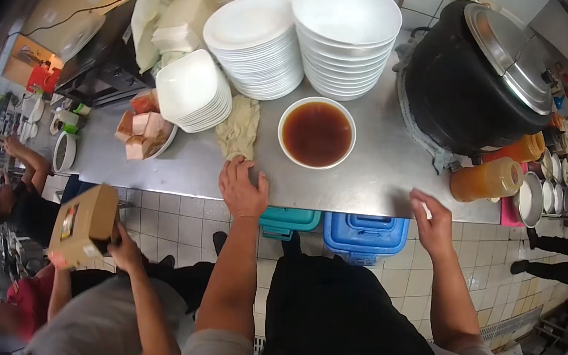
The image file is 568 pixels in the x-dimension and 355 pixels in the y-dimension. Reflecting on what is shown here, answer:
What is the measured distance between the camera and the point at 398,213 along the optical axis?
50.1 centimetres

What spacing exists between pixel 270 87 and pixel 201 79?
0.162 metres

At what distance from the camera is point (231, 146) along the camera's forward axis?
0.557m

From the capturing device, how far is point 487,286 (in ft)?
3.392

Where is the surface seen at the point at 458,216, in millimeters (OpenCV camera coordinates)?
(478, 98, 471)

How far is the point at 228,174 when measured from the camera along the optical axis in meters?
0.520

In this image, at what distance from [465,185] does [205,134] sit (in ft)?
2.284

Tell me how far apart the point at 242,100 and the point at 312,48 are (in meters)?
0.243

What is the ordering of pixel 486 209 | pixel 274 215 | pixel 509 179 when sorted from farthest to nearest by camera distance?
pixel 274 215 > pixel 486 209 > pixel 509 179

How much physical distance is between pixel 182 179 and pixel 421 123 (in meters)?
0.651

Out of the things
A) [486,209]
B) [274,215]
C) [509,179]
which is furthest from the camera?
[274,215]

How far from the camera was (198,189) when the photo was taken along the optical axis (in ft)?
1.940

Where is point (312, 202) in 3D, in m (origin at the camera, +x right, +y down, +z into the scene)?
(0.068, 0.058, 0.523)

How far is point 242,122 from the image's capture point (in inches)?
21.49

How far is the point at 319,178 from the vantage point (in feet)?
1.740

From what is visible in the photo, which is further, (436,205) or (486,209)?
(486,209)

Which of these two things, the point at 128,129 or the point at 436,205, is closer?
the point at 436,205

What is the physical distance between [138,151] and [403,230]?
0.882 metres

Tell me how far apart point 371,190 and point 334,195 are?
0.303ft

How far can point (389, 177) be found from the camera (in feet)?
1.661

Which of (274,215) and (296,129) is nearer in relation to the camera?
(296,129)

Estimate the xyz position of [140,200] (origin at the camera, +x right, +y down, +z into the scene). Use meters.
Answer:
(-1.145, 0.160, 1.506)

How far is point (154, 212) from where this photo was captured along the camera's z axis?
1497 mm
